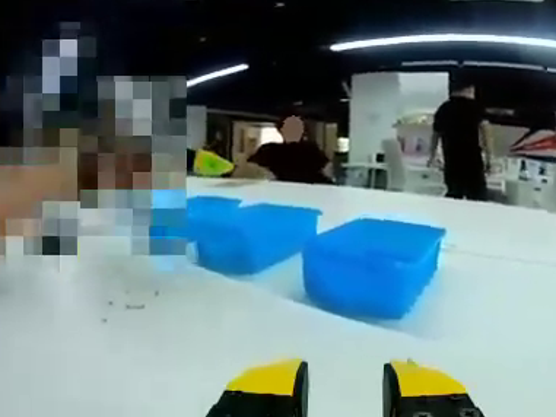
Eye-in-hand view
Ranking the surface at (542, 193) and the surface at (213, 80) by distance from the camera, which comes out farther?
the surface at (213, 80)
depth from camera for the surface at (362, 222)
about 41 cm
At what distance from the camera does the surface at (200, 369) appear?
about 20 cm
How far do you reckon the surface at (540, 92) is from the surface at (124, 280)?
about 533 cm
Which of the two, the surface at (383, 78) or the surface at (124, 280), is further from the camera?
the surface at (383, 78)
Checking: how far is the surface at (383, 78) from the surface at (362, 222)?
about 498 cm
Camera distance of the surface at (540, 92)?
about 317 cm
